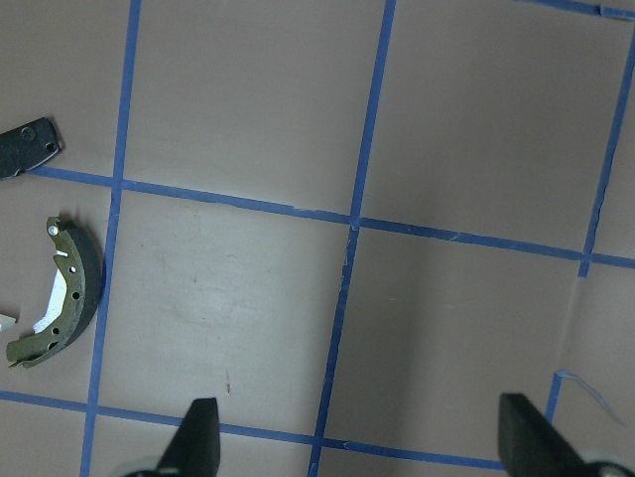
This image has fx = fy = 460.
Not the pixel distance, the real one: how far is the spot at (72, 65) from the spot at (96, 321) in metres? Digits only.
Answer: 0.253
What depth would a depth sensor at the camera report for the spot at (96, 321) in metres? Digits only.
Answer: 0.469
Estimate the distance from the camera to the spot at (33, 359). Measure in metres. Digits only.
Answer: 0.450
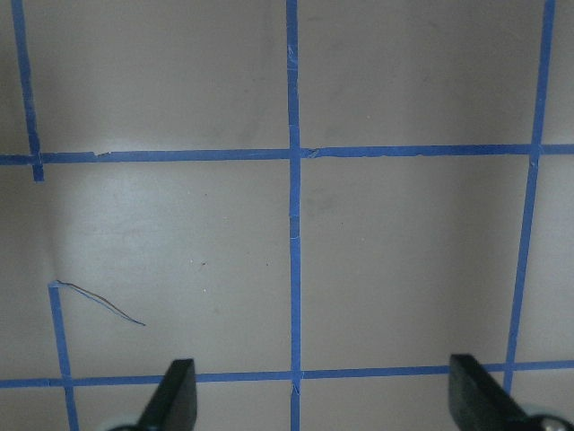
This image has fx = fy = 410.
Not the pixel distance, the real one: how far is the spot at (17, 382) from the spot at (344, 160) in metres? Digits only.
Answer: 0.420
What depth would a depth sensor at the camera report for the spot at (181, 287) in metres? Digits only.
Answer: 0.427
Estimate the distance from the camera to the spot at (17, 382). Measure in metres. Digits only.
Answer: 0.442
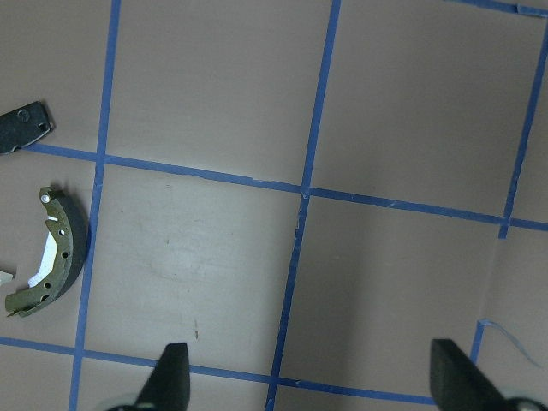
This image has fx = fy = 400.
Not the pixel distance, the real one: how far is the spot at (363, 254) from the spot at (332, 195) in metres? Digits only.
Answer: 0.081
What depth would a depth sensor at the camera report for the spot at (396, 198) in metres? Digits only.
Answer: 0.467
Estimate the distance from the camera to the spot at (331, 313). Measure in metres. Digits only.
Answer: 0.481
